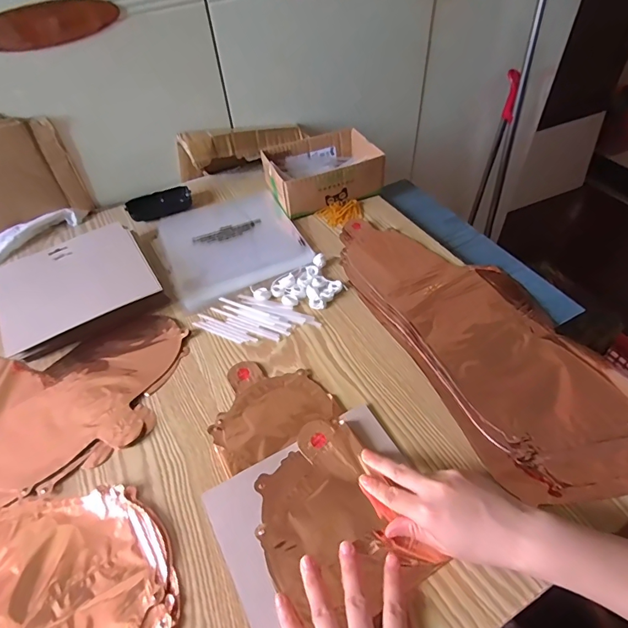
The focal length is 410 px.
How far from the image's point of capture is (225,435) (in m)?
0.448

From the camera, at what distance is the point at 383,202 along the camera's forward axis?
0.722 m

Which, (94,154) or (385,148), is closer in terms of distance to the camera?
(94,154)

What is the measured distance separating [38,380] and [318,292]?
373 mm

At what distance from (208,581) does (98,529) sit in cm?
11.7

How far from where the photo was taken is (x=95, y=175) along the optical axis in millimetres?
733

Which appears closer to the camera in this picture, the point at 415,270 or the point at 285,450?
the point at 285,450

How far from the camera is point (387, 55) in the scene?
2.829 feet

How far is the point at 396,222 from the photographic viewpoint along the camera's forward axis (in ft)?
2.248

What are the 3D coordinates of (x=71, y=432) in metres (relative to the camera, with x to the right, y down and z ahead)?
(-0.270, 0.132, 0.461)

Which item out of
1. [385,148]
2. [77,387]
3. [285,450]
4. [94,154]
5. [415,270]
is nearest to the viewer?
[285,450]

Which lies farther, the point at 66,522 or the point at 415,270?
the point at 415,270

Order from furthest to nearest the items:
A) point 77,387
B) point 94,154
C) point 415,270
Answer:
point 94,154
point 415,270
point 77,387

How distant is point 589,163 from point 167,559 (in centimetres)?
268.6

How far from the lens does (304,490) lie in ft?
1.328

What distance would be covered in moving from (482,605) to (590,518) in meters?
0.133

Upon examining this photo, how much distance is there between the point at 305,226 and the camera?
2.292 feet

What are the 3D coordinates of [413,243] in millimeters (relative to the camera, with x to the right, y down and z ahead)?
(156, -109, 643)

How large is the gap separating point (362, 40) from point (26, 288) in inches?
29.57

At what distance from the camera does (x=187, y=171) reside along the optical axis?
0.807 meters

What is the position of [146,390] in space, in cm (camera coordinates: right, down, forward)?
(-20.2, 9.2, 49.7)

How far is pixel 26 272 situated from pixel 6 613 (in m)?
0.419

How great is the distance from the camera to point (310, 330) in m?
0.543
